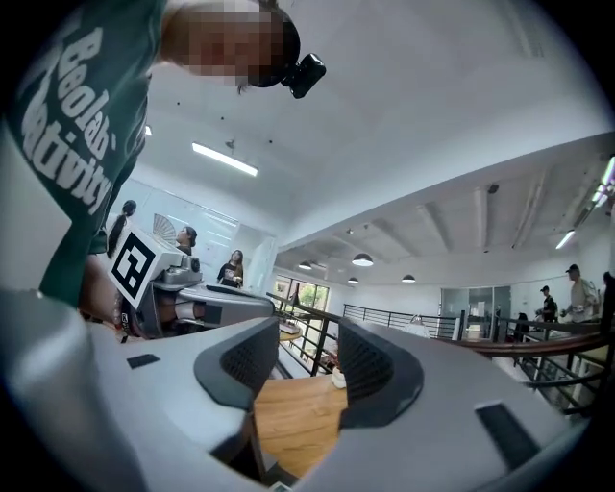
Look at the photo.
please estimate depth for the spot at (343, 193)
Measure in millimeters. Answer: 2008 mm
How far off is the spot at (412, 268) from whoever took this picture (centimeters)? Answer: 502.1 cm
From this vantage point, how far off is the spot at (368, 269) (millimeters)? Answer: 6776 mm
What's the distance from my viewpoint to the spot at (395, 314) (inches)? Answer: 198.5 in
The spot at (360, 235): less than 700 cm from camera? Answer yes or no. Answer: yes
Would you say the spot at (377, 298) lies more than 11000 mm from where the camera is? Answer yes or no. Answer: no
